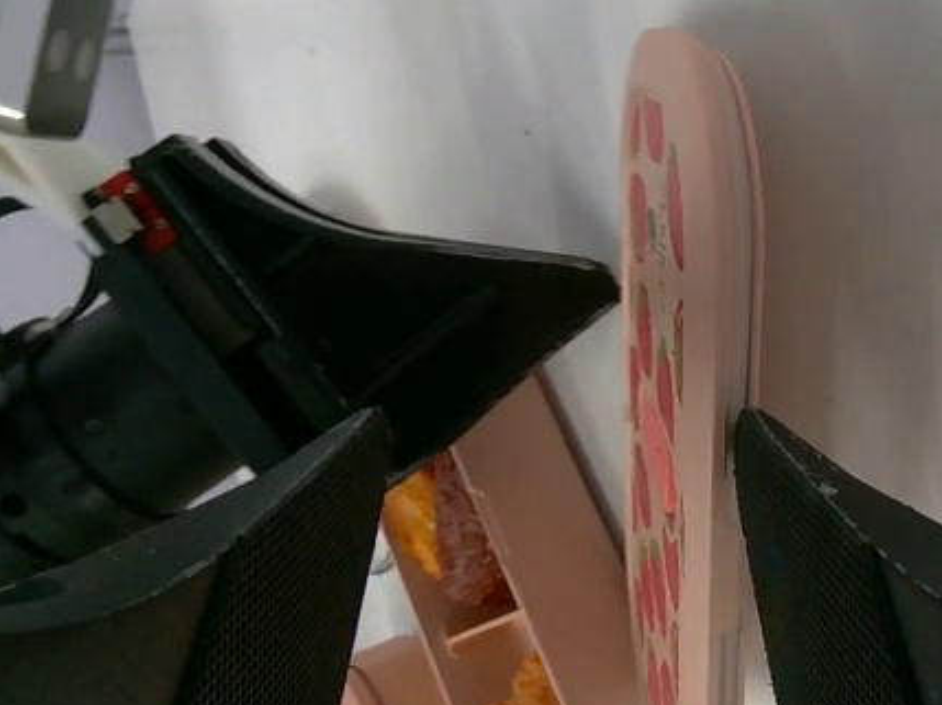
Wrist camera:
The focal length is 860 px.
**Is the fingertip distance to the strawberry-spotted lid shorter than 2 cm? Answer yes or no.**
no

